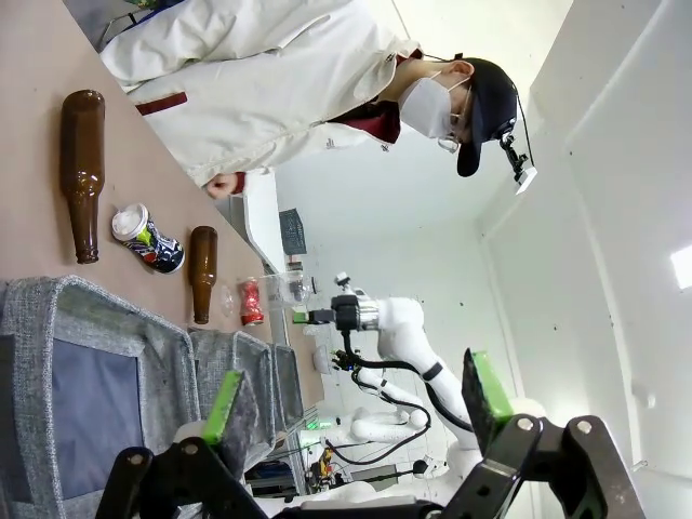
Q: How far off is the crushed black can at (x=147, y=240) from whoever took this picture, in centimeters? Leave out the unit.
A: 47.1
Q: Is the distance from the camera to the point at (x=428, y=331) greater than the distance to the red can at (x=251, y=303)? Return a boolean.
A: True
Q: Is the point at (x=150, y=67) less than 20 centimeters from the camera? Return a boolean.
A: False
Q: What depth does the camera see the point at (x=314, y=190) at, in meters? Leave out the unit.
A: 3.190
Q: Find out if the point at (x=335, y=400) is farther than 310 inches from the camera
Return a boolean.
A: False
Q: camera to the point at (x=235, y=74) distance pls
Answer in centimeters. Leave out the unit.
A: 60.6
